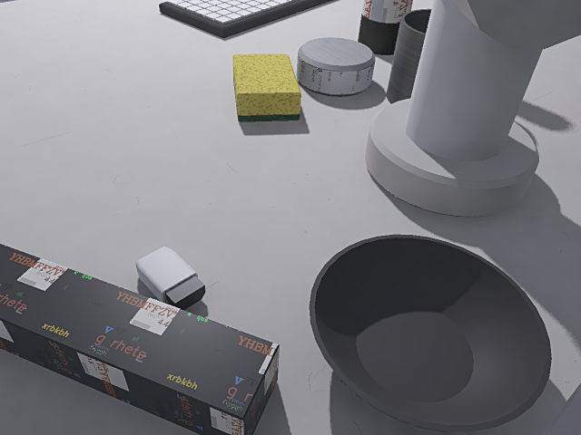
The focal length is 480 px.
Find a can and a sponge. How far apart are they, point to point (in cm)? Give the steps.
Can: pixel (335, 66), depth ≈ 49.3 cm
Sponge: pixel (265, 88), depth ≈ 45.7 cm
Gap across the image ≈ 7.7 cm
Depth gap = 49.3 - 45.7 = 3.6 cm
Distance = √(gap across the image² + depth gap²) = √(7.7² + 3.6²) = 8.5 cm
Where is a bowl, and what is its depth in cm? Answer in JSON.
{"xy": [429, 333], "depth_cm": 28.5}
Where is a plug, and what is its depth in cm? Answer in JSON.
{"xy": [171, 278], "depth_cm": 29.5}
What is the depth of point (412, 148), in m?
0.381
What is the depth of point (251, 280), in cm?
31.5
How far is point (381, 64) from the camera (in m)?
0.585
